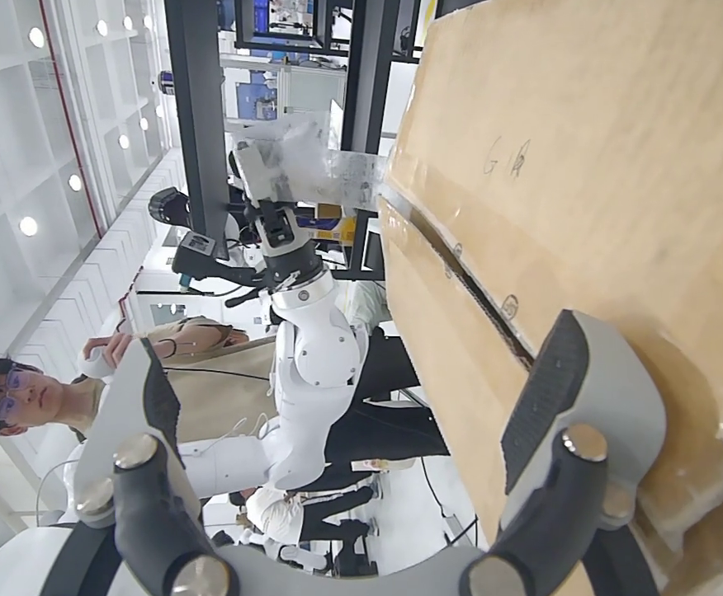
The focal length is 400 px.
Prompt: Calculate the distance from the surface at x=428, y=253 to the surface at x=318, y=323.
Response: 22.9 cm

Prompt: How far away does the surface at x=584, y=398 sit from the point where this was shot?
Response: 7.8 cm

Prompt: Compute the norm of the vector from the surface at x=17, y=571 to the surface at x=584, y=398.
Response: 56.7 cm

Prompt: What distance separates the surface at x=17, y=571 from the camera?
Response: 38.9 cm

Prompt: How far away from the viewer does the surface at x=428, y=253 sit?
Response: 24.5 cm

